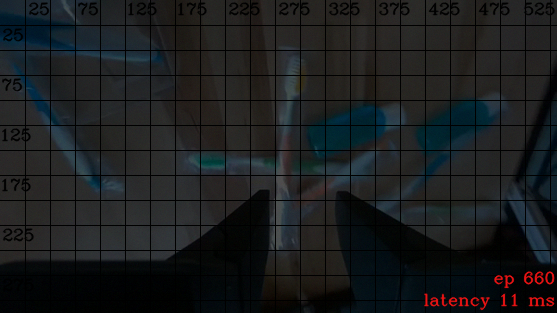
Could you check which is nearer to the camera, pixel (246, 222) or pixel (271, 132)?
Pixel (246, 222).

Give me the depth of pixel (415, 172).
About 0.316 m.

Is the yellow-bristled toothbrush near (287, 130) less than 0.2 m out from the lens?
No.

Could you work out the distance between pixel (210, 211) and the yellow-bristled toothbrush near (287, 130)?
About 0.108 m.

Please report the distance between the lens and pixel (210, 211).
About 0.273 m.

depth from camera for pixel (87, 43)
About 0.148 m.

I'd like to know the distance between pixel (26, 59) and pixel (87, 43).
About 0.075 m.

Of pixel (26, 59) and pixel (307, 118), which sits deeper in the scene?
Pixel (307, 118).

